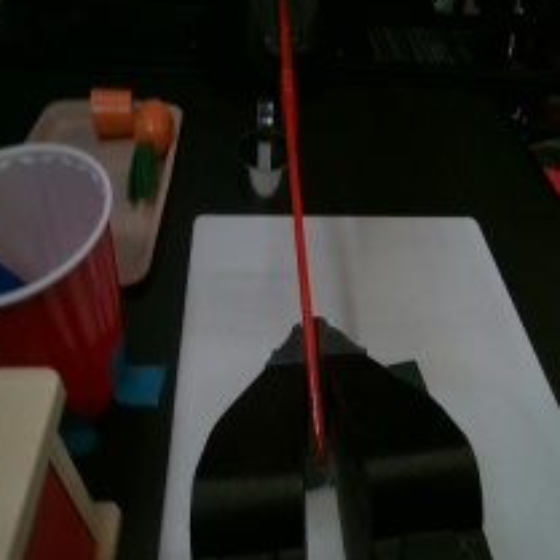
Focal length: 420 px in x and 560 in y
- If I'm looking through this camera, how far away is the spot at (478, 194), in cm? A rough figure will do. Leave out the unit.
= 44
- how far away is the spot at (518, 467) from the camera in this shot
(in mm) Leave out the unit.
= 279
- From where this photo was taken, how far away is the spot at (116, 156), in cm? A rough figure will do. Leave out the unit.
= 46
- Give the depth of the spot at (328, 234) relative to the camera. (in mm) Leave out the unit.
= 395
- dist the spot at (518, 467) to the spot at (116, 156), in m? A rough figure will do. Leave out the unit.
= 0.43
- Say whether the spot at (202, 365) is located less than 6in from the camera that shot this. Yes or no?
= No
